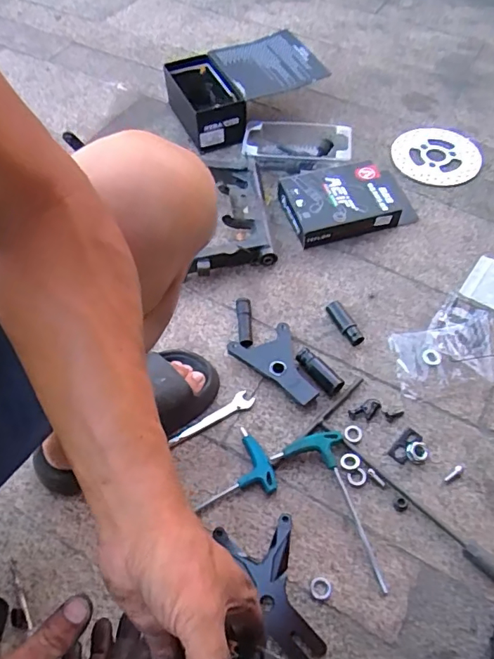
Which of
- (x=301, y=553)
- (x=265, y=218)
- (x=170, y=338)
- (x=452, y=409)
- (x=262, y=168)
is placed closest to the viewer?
(x=301, y=553)

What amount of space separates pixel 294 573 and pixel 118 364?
0.415 meters

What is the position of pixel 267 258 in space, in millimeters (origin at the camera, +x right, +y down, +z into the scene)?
(34, -118, 831)

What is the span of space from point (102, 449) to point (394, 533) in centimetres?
45.1

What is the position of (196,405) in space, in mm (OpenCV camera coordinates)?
(-69, 105, 686)

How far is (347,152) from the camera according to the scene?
2.989ft

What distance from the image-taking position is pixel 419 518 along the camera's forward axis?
60.8 centimetres

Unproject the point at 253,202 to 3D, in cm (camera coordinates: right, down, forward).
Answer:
(1.2, -22.7, 88.9)

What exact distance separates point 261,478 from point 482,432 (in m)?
0.310

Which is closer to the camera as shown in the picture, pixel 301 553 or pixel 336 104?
pixel 301 553

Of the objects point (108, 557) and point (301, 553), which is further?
point (301, 553)

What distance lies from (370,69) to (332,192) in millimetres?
464

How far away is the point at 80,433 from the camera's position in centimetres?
28.7

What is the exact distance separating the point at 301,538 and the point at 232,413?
0.608 ft

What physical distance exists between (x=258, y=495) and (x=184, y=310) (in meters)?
0.307

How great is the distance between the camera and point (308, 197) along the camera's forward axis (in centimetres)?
86.2

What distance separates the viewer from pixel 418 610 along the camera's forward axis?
55.7cm

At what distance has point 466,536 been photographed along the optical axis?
1.945ft

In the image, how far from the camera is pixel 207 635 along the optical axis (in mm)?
243

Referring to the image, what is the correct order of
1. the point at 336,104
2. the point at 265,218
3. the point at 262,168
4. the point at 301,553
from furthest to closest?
the point at 336,104 > the point at 262,168 > the point at 265,218 > the point at 301,553

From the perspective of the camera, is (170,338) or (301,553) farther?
(170,338)

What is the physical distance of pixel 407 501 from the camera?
2.030ft

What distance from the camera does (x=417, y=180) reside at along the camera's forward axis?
0.938 metres
